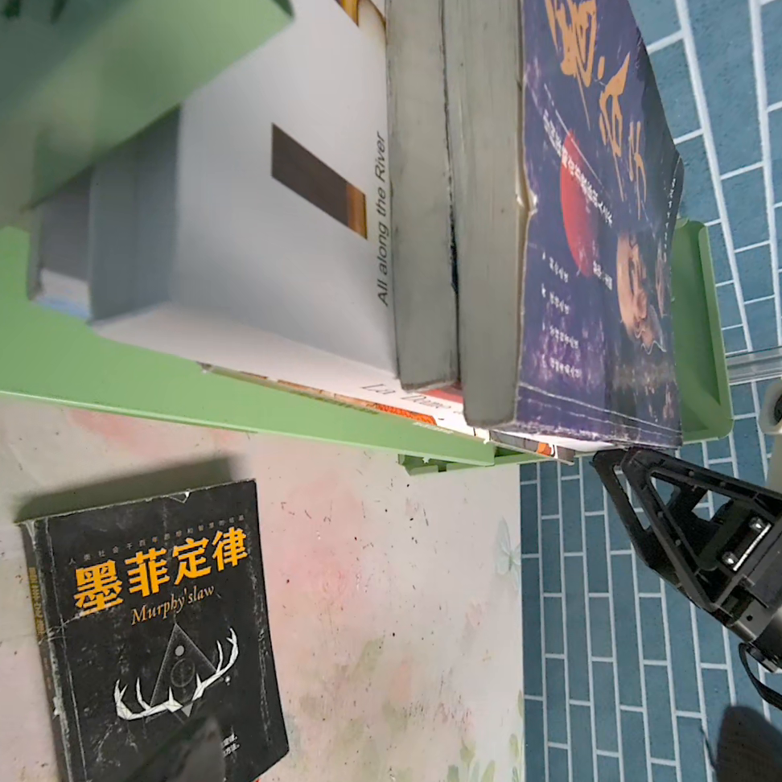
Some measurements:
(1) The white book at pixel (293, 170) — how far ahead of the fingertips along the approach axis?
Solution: roughly 54 millimeters
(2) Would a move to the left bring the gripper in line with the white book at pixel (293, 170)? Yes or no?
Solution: yes
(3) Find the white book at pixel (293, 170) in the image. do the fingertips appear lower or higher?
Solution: lower
